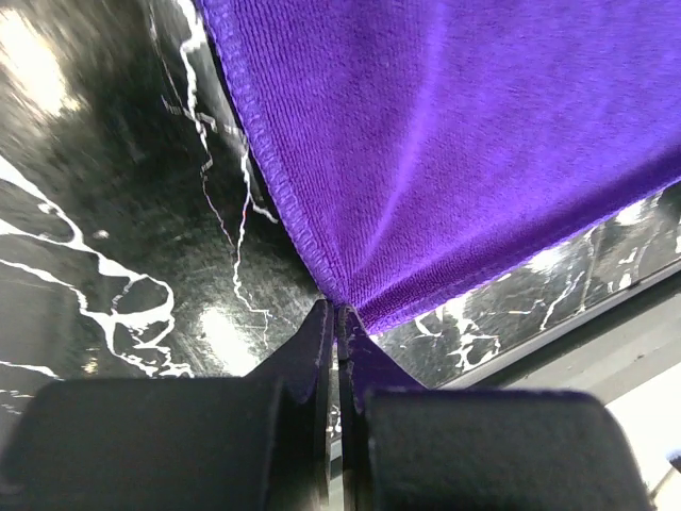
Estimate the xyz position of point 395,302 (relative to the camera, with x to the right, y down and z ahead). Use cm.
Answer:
(2.1, 1.7, 16.3)

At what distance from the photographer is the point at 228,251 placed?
5.27 inches

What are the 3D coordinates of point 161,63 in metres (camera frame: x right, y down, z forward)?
(-0.043, -0.047, 0.098)

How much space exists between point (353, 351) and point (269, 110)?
6.7cm

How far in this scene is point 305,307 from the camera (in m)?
0.161

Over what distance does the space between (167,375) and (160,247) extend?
0.057 metres

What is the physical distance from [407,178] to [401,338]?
87 mm

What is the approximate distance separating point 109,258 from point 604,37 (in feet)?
0.564

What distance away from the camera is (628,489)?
0.029 metres

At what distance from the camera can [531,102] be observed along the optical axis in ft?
0.458

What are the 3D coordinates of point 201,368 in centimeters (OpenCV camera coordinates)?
(-5.4, 4.2, 15.8)

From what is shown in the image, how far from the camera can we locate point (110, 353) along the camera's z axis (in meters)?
0.139

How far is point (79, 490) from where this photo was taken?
1.13 inches

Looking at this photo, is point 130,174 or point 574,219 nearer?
point 130,174

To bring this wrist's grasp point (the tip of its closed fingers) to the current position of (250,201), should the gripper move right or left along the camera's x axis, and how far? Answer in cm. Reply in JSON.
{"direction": "left", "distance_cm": 2.6}

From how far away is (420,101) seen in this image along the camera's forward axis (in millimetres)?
126

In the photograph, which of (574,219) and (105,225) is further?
(574,219)

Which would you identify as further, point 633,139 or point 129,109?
point 633,139

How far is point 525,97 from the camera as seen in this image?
13.8 centimetres

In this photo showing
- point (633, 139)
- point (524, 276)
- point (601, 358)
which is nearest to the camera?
point (633, 139)

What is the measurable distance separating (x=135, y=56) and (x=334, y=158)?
5.7 centimetres

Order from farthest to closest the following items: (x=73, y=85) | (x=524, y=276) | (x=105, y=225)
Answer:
(x=524, y=276) → (x=105, y=225) → (x=73, y=85)

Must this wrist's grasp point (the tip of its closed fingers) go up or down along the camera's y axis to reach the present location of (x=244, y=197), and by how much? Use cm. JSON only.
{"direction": "up", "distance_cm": 3.8}

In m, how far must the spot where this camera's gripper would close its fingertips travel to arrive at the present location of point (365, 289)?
0.015

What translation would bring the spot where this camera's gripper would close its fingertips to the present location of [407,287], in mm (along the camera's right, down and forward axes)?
(27, -8, 13)

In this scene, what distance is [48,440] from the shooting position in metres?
0.031

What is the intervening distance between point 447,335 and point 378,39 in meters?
0.146
